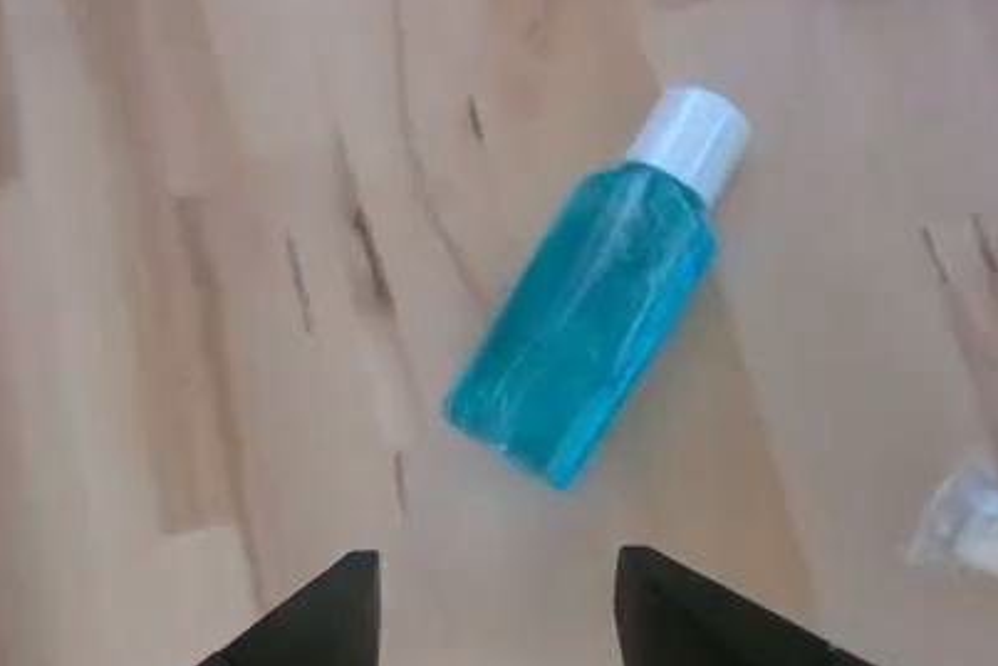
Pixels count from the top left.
<question>In the approach direction, what's the distance between the fingertips and the small tube at (x=590, y=323)?</question>
<answer>roughly 0.074 m</answer>
<question>Would the gripper have to move left or right to meet the small tube at (x=590, y=323)?</question>
<answer>right</answer>
<question>What's the end-effector-frame vertical offset between the gripper's line and the small tube at (x=590, y=323)?</question>
<answer>0.018 m up</answer>
